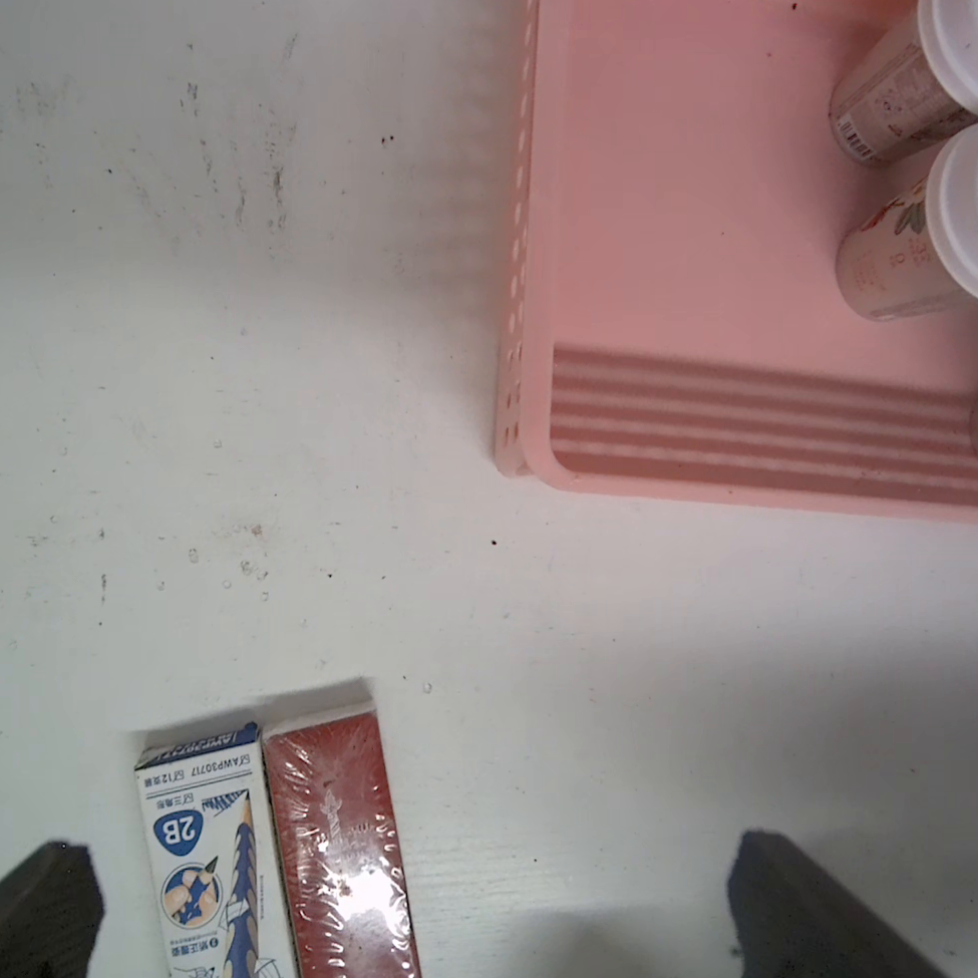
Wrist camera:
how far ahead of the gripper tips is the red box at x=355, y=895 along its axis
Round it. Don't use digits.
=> eleven centimetres
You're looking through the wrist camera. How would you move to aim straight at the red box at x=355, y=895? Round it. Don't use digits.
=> left: three centimetres, down: seventeen centimetres
